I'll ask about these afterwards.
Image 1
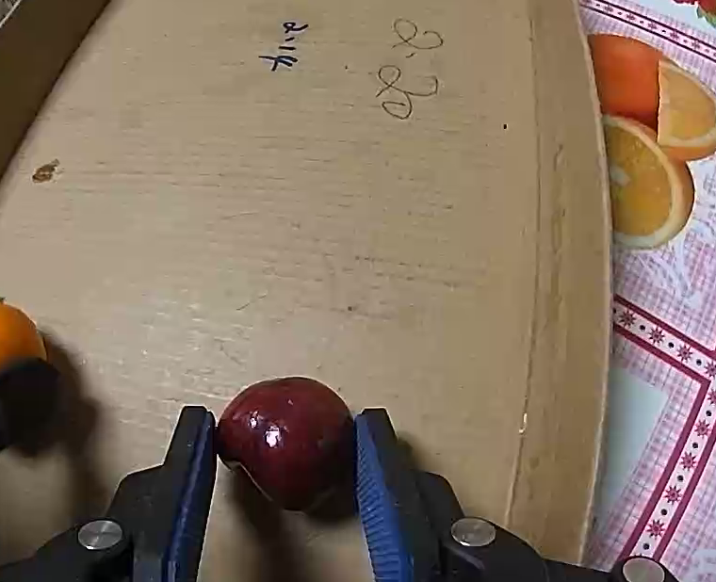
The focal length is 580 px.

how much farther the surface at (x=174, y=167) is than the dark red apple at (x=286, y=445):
6.7 cm
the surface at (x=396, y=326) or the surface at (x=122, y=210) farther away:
the surface at (x=122, y=210)
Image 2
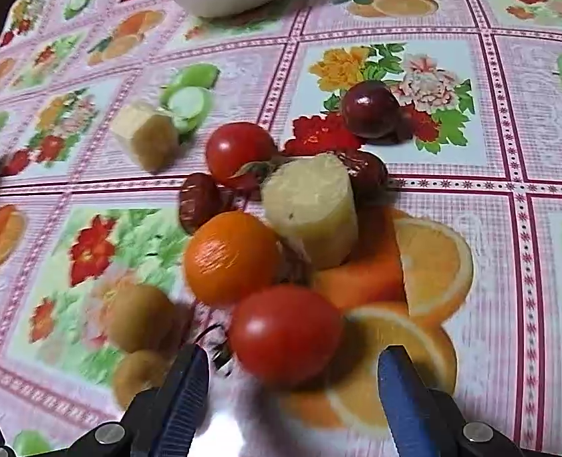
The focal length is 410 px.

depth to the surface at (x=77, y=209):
22.0 cm
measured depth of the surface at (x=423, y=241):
15.0 cm
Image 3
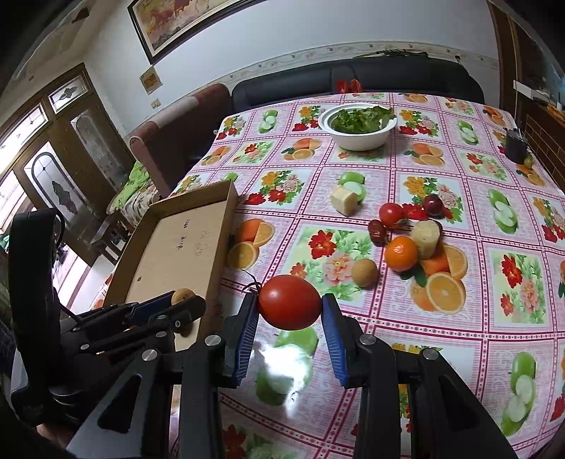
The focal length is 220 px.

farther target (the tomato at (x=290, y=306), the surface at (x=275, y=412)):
the surface at (x=275, y=412)
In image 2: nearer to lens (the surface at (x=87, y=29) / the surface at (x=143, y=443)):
the surface at (x=143, y=443)
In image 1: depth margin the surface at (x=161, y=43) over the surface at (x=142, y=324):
5.7 cm
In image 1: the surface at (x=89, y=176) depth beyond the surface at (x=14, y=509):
4.9 cm
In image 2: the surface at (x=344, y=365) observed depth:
13.2 cm
